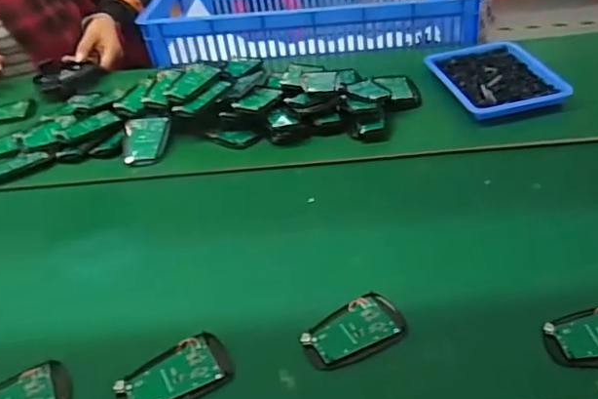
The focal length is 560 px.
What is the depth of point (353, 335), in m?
0.54
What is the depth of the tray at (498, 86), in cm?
93.7
